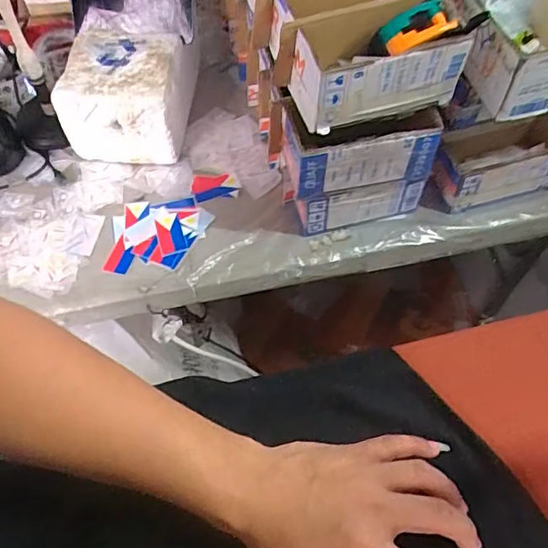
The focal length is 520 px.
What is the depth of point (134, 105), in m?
0.65
